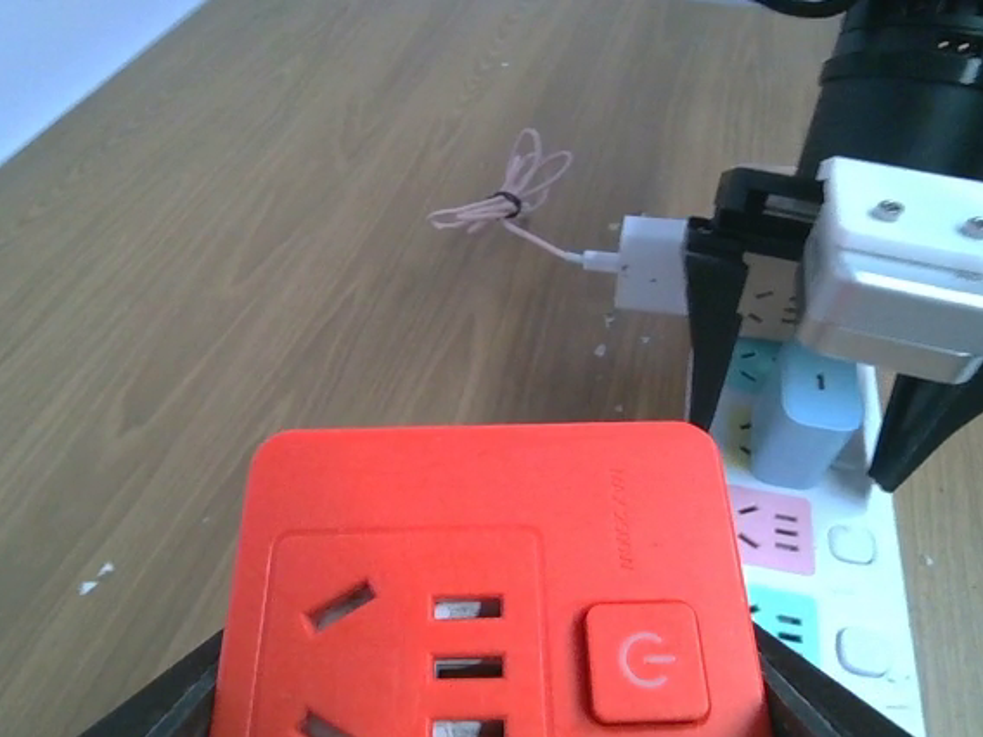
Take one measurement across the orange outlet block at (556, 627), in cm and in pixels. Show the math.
Actual size: about 5.8 cm
Endpoints: (227, 627), (750, 627)
Size in the image = 750 - 227 = 523 px
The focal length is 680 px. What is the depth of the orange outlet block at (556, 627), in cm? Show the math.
Depth = focal length * actual size / size in the image = 680 * 5.8 / 523 = 7.5 cm
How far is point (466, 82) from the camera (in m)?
0.534
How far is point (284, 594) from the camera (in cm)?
7.5
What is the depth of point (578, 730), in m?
0.069
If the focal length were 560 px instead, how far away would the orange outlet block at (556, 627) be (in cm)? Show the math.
Depth = focal length * actual size / size in the image = 560 * 5.8 / 523 = 6.2 cm
